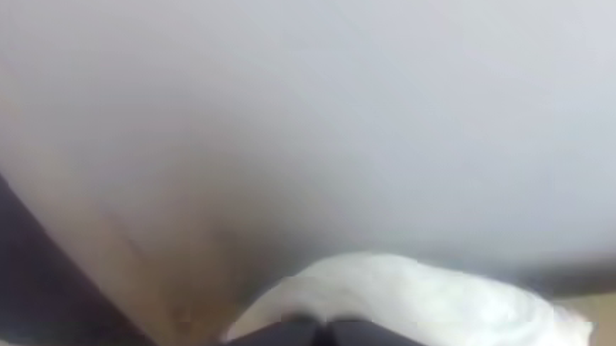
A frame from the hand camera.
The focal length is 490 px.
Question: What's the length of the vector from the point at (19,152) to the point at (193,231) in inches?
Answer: 27.5 inches

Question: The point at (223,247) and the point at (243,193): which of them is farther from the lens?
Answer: the point at (223,247)

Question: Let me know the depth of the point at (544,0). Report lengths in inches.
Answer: 18.0 inches

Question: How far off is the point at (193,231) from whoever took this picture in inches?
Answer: 42.6 inches

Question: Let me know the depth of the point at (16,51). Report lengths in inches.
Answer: 38.5 inches

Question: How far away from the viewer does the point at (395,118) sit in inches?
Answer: 25.6 inches

